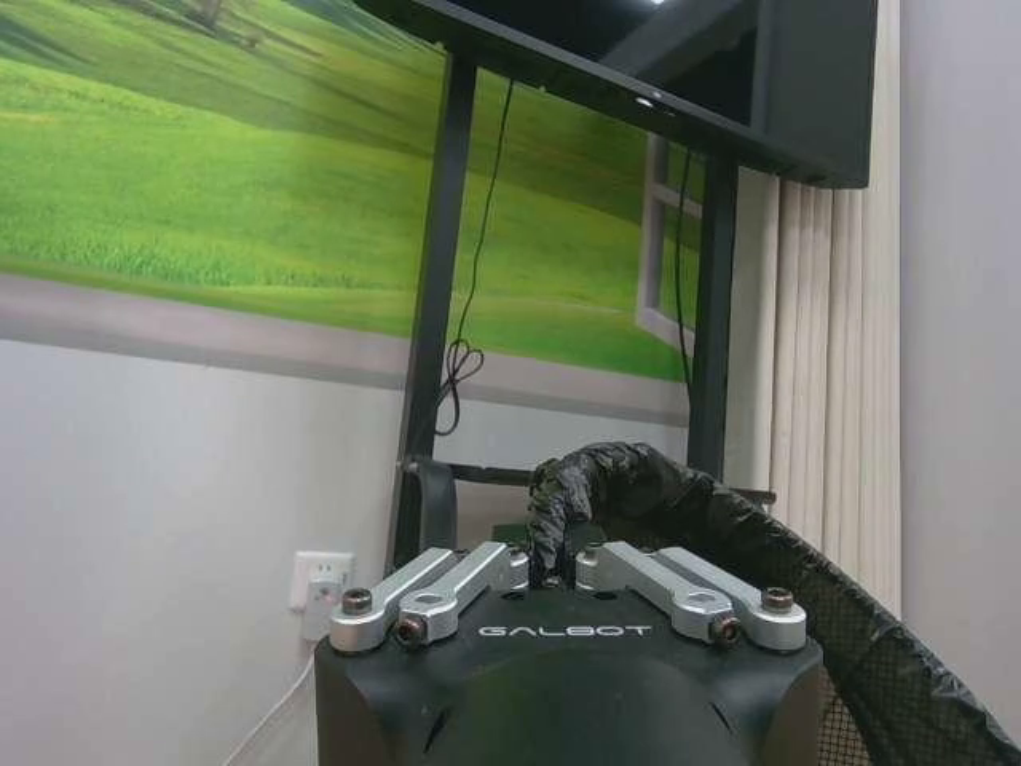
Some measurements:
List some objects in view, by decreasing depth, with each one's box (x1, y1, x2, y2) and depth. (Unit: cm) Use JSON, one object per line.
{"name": "beige curtain", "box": [726, 0, 901, 613], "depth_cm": 115.3}
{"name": "black television", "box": [356, 0, 877, 188], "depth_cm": 104.3}
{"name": "black power cord", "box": [436, 80, 514, 436], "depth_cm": 101.9}
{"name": "green landscape mural", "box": [0, 0, 680, 378], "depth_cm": 94.3}
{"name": "white wall socket", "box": [289, 551, 354, 611], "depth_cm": 92.2}
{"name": "white power adapter", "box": [302, 579, 345, 642], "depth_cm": 89.9}
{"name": "black metal TV stand", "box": [388, 53, 737, 570], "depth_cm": 87.6}

